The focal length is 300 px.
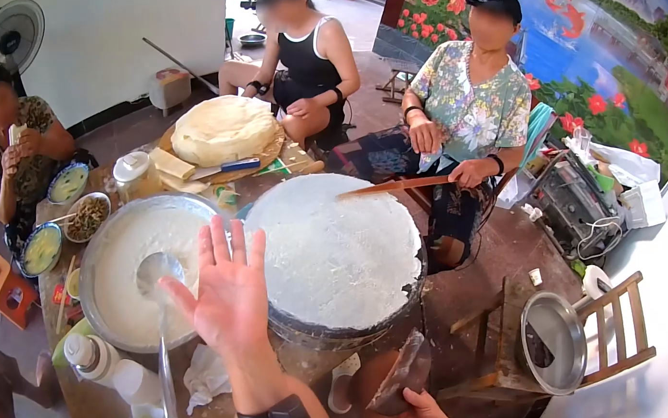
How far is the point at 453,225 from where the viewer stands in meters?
0.876

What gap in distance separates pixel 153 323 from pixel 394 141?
901mm

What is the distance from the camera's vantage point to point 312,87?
1268 millimetres

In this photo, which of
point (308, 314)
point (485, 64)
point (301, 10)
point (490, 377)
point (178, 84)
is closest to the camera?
point (308, 314)

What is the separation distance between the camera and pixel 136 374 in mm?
359

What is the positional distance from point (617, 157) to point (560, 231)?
0.699 metres

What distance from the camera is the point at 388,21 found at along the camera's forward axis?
8.763ft

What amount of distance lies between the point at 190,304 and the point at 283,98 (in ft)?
4.259

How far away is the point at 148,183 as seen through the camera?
63.0 cm

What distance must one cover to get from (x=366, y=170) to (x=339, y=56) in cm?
49.5

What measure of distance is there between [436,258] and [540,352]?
0.444 meters

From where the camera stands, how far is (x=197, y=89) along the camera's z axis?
1954 mm

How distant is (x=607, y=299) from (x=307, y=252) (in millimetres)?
916

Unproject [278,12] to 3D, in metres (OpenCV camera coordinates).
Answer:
(-0.216, -0.786, 0.976)

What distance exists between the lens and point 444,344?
1.072m

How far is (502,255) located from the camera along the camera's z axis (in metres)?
1.412

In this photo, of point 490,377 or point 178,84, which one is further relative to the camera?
point 178,84

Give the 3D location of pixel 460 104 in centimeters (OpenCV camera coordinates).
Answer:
(39.5, -33.9, 84.0)

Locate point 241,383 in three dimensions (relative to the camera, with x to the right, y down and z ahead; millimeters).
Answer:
(-98, 179, 260)

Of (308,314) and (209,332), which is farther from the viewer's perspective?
(308,314)

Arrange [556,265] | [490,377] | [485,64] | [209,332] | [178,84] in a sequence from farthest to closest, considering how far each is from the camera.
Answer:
[178,84] → [556,265] → [485,64] → [490,377] → [209,332]

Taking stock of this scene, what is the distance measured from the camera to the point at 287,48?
3.772ft

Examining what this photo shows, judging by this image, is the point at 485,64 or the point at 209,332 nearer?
the point at 209,332
